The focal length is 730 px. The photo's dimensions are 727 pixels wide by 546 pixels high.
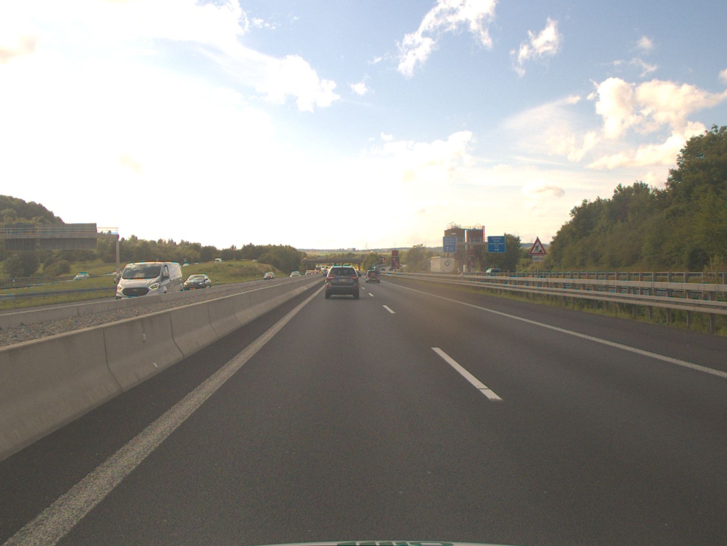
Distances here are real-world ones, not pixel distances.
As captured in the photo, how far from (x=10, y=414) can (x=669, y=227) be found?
259 ft

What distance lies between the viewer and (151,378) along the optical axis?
10.2 metres

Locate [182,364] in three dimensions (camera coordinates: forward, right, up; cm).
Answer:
(1164, -288, -139)

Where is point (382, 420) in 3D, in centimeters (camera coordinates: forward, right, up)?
(761, 19, -146)

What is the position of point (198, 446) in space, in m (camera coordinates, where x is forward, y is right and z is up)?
(6.40, -1.44, -1.44)

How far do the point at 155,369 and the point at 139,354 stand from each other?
15.0 inches

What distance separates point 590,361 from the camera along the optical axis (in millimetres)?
12568

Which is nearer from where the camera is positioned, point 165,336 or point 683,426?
point 683,426

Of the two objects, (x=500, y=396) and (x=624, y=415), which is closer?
(x=624, y=415)

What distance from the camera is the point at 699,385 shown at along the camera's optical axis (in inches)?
386

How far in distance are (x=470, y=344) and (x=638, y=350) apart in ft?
10.7

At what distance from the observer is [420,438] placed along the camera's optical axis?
22.1 feet

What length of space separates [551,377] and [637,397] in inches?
70.1

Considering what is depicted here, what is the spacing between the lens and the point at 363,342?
1573cm

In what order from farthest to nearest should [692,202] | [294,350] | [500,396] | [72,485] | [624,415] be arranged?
[692,202]
[294,350]
[500,396]
[624,415]
[72,485]

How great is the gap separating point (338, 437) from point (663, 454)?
284 centimetres

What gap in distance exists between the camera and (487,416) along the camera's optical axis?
788cm

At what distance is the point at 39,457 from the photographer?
5.88m

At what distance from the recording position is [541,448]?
6.34 metres

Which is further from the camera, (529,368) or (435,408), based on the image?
(529,368)

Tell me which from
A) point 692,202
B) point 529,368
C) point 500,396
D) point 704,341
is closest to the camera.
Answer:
point 500,396

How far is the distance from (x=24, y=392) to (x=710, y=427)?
6.52 metres

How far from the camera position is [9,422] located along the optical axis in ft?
20.1
